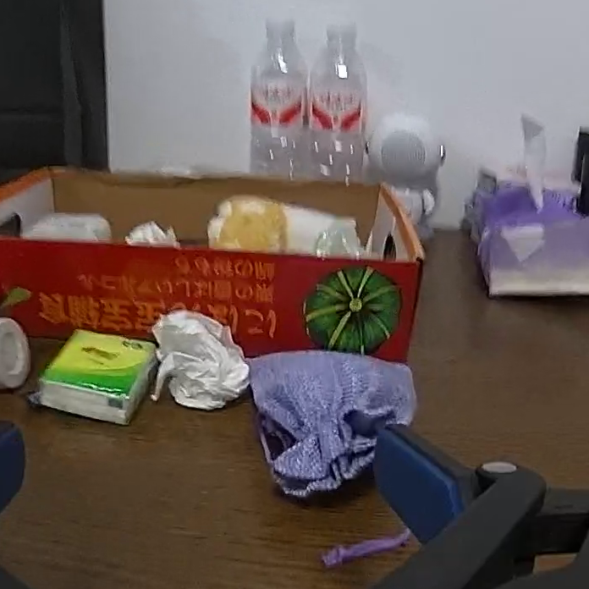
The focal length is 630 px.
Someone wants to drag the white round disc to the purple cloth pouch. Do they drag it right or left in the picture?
right
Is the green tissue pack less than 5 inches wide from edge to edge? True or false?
True
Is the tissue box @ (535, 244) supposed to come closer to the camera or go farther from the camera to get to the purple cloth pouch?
closer
